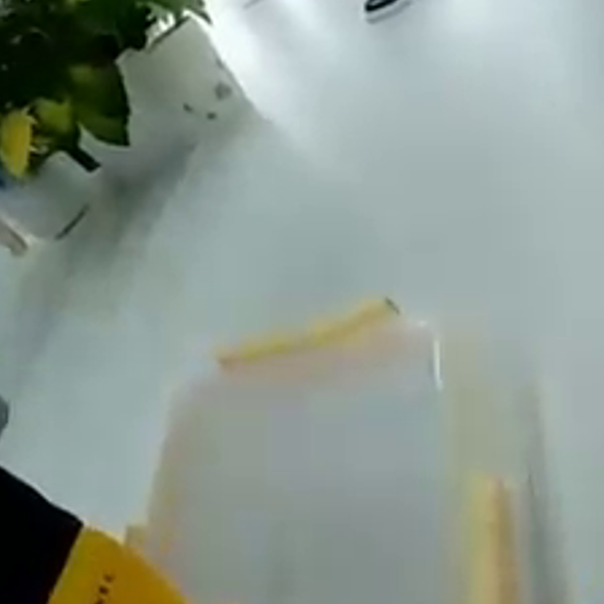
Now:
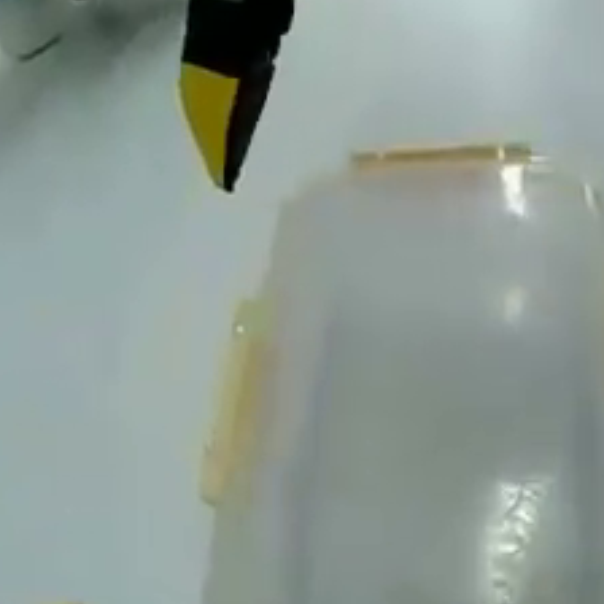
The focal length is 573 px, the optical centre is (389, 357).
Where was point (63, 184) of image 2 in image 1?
[86, 372]
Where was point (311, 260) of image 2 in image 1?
[277, 432]
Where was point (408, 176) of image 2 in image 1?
[363, 319]
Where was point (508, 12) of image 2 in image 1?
[461, 89]
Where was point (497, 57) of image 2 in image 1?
[450, 149]
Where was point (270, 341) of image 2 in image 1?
[246, 522]
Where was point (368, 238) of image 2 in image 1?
[326, 399]
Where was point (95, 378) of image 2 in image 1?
hidden
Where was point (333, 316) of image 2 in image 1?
[296, 492]
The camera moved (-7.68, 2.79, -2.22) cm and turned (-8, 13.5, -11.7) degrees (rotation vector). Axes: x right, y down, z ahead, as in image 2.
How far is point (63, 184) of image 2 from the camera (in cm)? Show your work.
Same point in image 1: (86, 372)
Lens distortion: too large to triangulate
Depth by eye ≈ 34.8 cm
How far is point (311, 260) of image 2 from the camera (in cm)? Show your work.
Same point in image 1: (277, 432)
Lens distortion: small
Corrected for the turn = (277, 432) rotated by (8, -13.5, 11.7) degrees = (123, 314)
Parallax in x = 123 - 311 = -188 px
Pixels from centre = 123 - 389 = -266 px
Depth = (focal length · move right - pixels from centre · move ahead) / parallax = (573 · (-7.68) - (-266) · (-2.22)) / (-188) = (-4400.64 - 590.52) / (-188) = -4991.16 / (-188) = 26.5 cm
